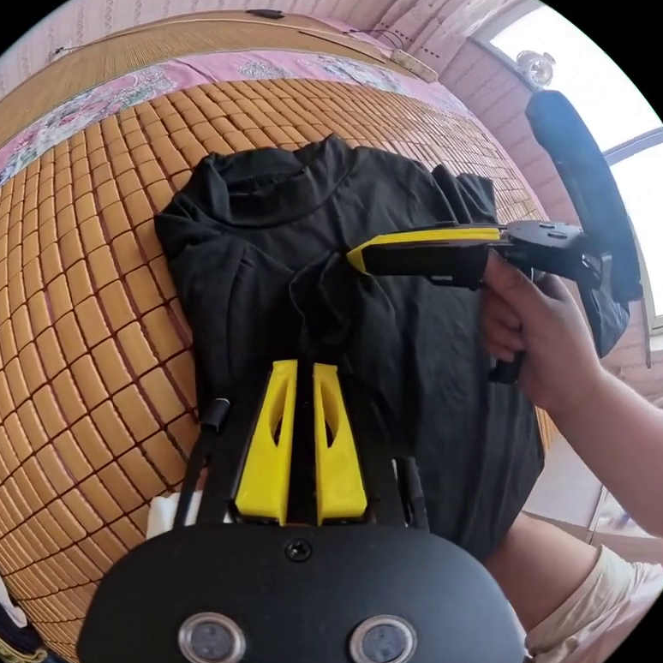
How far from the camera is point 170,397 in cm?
16.8

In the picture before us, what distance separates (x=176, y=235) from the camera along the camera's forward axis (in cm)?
18.6

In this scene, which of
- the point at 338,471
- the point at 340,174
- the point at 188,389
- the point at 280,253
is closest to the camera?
the point at 338,471

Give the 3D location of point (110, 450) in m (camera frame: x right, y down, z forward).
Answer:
(-0.186, 0.096, 0.133)

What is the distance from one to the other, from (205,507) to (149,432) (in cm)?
15.9

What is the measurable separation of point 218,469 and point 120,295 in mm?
200

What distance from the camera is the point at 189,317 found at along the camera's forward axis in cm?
18.3

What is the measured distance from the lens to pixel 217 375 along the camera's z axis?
0.572 feet

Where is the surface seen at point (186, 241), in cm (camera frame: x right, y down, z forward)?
(-13.0, -8.6, 19.0)

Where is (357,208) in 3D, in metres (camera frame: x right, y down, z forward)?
(0.036, -0.159, 0.294)

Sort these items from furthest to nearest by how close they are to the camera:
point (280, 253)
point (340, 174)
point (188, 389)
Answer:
point (340, 174) → point (280, 253) → point (188, 389)

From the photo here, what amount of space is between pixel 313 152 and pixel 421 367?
0.307m

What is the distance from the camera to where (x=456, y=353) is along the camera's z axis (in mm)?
303

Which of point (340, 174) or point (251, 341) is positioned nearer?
point (251, 341)

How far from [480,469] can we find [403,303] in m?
0.264

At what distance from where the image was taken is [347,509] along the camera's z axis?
0.181 ft

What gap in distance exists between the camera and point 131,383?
0.155 metres

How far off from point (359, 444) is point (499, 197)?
0.782 metres

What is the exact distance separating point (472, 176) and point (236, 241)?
52.4cm

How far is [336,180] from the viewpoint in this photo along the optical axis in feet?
0.953

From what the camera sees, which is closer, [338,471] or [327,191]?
[338,471]

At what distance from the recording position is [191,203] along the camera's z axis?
0.645 feet

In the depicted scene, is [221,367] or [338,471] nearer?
[338,471]
